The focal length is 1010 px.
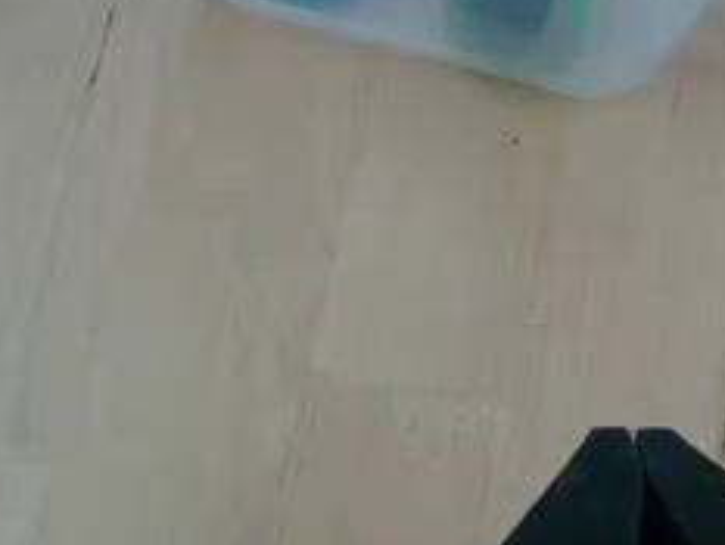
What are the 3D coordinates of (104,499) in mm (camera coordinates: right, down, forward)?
(-53, 48, 219)

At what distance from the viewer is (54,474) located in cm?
22.1

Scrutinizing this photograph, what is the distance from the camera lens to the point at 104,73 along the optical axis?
25.2 centimetres

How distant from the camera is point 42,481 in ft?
0.72

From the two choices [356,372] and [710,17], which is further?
[710,17]

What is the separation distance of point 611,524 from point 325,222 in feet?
0.55

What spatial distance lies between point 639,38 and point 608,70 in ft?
0.06

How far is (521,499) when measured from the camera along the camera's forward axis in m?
0.22

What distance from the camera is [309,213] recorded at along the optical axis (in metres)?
0.24

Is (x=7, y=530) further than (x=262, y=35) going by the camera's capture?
No

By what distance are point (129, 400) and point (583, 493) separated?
0.517 ft

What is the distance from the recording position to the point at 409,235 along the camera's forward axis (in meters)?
0.24

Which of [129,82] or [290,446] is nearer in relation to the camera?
[290,446]

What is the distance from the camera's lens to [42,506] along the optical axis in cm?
21.9

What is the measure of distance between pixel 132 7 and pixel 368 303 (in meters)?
0.10

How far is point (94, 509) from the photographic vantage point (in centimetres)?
21.9

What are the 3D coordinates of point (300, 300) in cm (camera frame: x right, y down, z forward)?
(-1.3, 0.6, 23.3)

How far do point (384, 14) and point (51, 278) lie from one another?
0.321 ft

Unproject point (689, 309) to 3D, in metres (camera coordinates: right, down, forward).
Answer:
(0.077, 0.009, 0.231)

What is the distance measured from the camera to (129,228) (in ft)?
0.79

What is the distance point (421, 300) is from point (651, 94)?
3.17 inches
